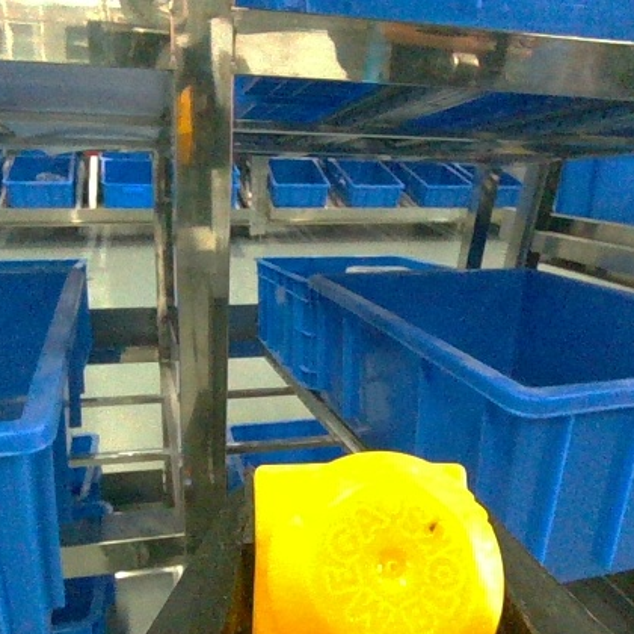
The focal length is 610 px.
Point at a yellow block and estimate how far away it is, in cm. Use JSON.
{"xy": [378, 603], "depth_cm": 6.4}
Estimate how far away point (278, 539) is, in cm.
7.2
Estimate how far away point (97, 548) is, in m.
0.53
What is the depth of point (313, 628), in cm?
6.6
